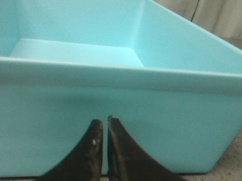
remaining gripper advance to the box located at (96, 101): 3.2 centimeters
